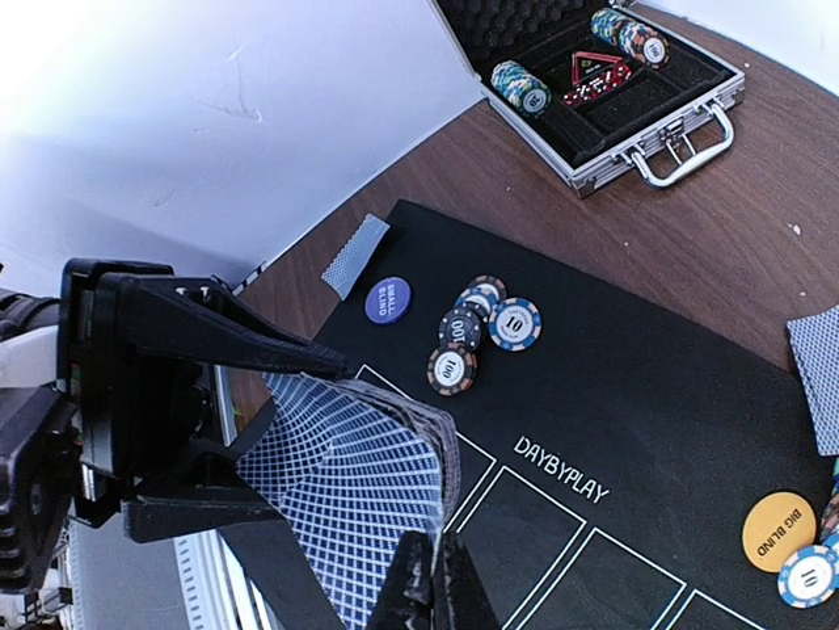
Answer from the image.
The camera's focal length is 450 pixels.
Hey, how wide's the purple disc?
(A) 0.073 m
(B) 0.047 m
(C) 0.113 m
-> B
